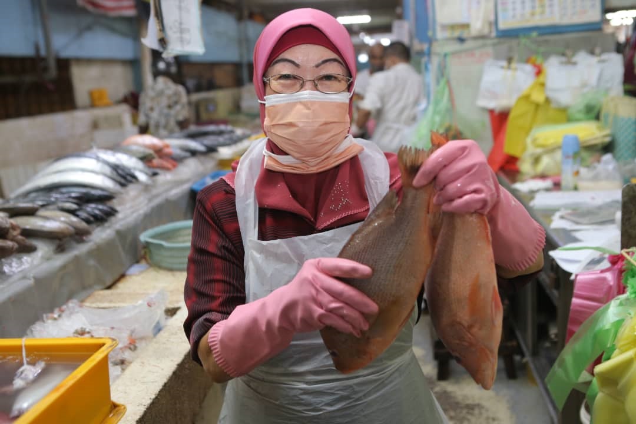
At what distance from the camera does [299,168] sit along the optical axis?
152 cm

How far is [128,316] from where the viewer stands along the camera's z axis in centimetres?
251

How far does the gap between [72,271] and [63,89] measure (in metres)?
6.20

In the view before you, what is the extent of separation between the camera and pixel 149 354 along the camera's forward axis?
225 cm

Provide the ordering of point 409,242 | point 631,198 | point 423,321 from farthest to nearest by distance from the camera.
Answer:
point 423,321
point 631,198
point 409,242

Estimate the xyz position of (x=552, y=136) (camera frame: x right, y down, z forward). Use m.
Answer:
(1.75, -0.57, 4.25)

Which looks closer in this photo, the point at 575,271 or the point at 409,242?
the point at 409,242

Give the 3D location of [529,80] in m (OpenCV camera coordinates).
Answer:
(1.75, -1.08, 4.68)

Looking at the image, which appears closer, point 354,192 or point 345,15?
point 354,192

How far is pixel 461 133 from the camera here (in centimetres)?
527

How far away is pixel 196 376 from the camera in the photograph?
239cm

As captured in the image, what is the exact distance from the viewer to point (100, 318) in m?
2.54

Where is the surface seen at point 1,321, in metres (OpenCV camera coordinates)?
(-1.23, 0.43, 2.21)

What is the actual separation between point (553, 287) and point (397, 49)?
4745mm

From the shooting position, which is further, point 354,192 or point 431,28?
point 431,28

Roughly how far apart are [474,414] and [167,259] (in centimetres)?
211

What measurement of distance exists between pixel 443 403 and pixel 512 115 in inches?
96.2

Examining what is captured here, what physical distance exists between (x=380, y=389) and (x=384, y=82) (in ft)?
18.4

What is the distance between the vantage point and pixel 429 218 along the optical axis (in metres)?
1.23

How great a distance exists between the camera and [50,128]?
7508mm

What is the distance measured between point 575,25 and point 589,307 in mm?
3613

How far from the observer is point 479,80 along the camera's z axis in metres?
5.28

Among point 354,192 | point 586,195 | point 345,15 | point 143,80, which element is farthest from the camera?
point 345,15
